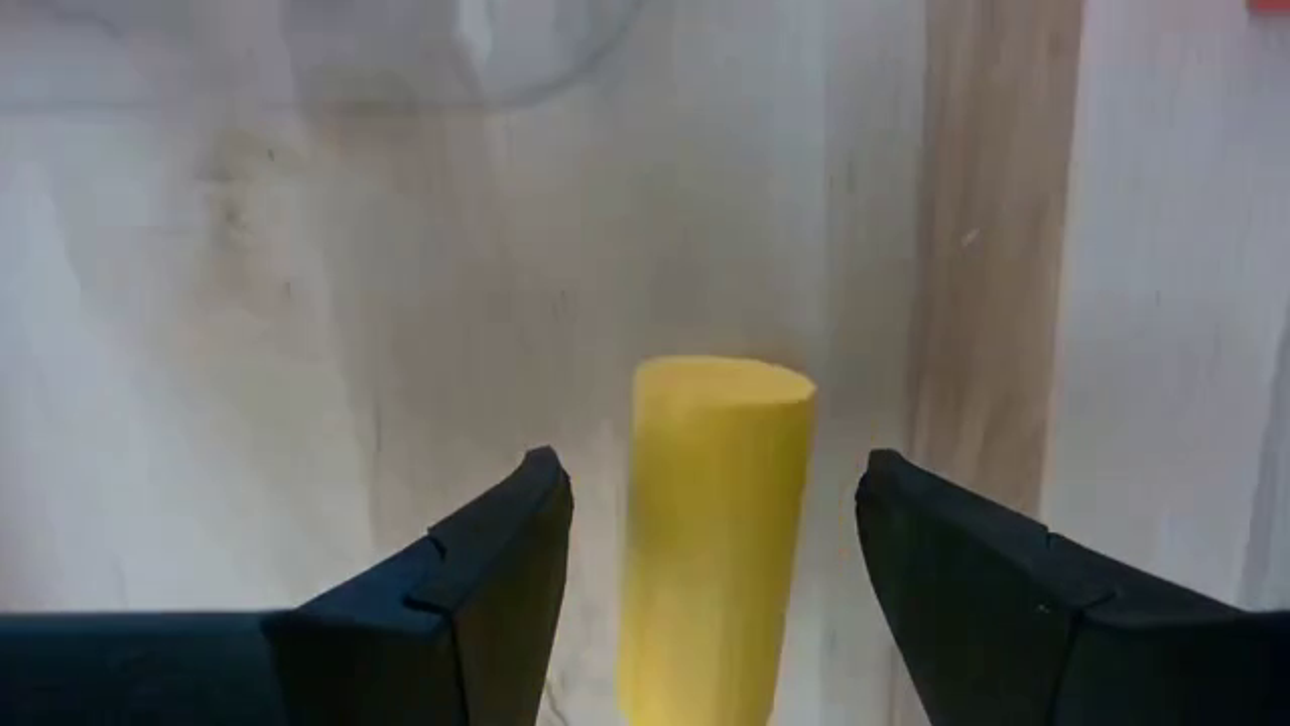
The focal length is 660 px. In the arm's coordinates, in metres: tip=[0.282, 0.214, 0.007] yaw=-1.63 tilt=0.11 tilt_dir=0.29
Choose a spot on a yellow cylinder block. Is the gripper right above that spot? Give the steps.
Yellow cylinder block: at (718, 527)
Going straight down, the gripper lands at: (711, 483)
Error right in the picture ≈ 0.001 m
Error up in the picture ≈ -0.002 m
Picture right, in the arm's axes = (cos(yaw), sin(yaw)) = (cos(-1.63), sin(-1.63)) = (-0.059, -0.998)
Picture up, in the arm's axes = (-sin(yaw), cos(yaw)) = (0.998, -0.059)
Move = error right * picture right + error up * picture up = 0.001 * (-0.059, -0.998) + (-0.002) * (0.998, -0.059) = (-0.002, -0.001) m
Target = tip + move = (0.282, 0.214) + (-0.002, -0.001) = (0.280, 0.213) m
Distance to move = sqrt((-0.002)^2 + (-0.001)^2) = 0.002 m
Lined up (within 0.02 m)? 0.002 < 0.02, so yes
